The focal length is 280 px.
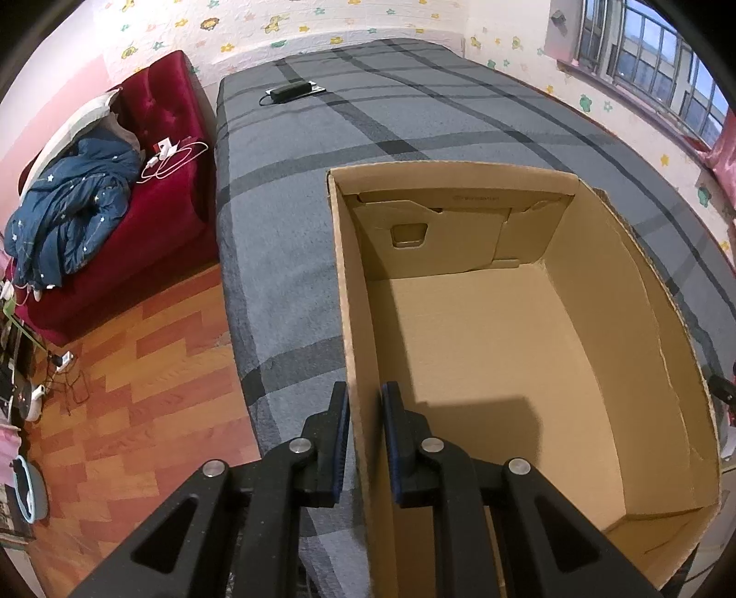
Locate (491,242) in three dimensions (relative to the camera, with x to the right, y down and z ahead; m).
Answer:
(0.117, -0.069, 0.234)

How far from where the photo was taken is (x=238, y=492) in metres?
0.061

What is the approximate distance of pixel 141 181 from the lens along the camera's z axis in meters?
0.817

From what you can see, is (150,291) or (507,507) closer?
(507,507)

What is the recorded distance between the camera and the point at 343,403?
9.8cm

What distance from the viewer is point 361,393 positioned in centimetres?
9.6

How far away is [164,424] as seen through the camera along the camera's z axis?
749mm

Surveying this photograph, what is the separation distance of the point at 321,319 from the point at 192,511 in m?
0.195

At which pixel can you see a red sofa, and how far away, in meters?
(152, 138), 0.875 meters

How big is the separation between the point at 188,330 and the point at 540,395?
1079 millimetres

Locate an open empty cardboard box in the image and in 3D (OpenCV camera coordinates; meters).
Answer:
(506, 350), at (0.120, 0.027, 0.215)

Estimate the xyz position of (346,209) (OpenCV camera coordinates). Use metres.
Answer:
(-0.011, -0.073, 0.181)

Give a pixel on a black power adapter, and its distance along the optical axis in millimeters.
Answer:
[290,91], 588 millimeters

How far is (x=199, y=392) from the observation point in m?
0.805

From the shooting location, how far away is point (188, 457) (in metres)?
0.701

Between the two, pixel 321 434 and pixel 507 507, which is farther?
pixel 321 434

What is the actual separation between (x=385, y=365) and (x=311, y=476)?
5.78 inches

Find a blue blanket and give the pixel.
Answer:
(69, 207)

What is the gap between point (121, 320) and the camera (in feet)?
3.139

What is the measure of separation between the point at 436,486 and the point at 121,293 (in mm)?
1365

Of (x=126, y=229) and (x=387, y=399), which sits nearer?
(x=387, y=399)
